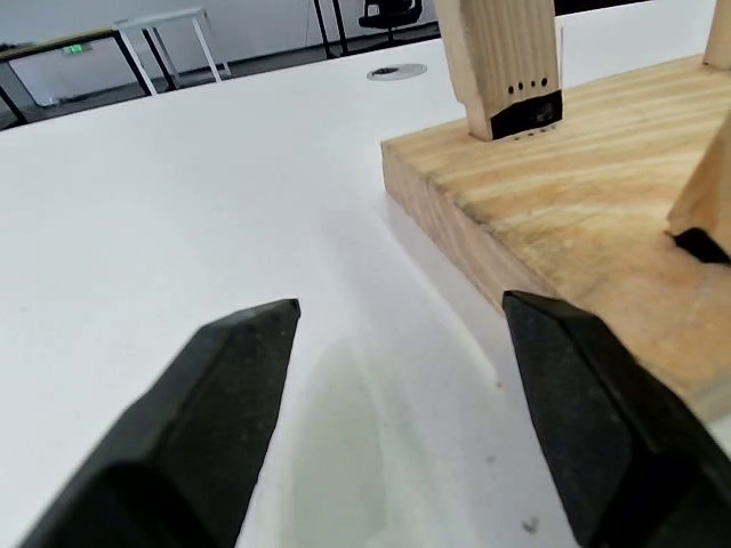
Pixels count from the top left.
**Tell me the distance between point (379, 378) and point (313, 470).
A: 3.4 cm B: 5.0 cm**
A: 3.4 cm

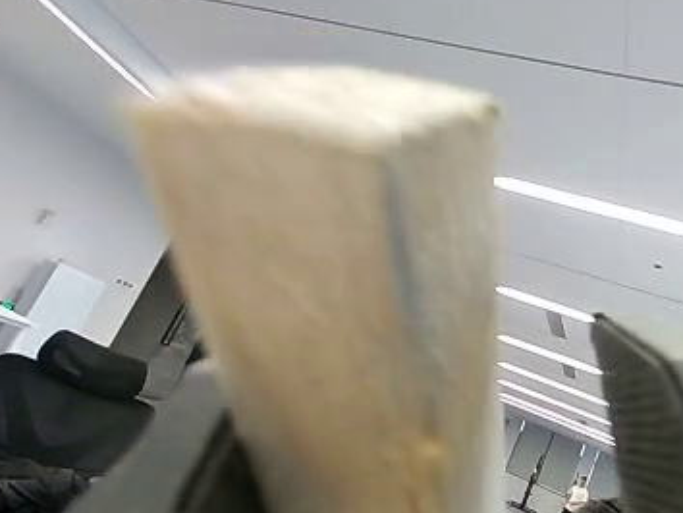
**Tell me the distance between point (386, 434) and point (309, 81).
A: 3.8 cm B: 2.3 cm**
A: 3.8 cm

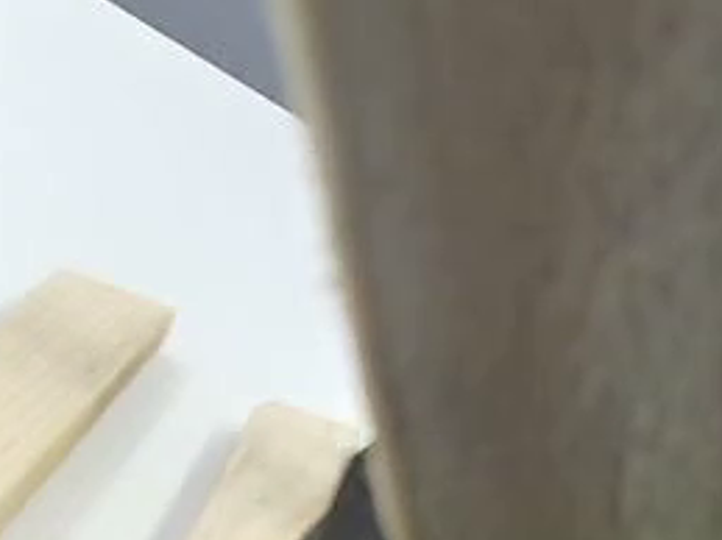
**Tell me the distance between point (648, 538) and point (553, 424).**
0.9 cm

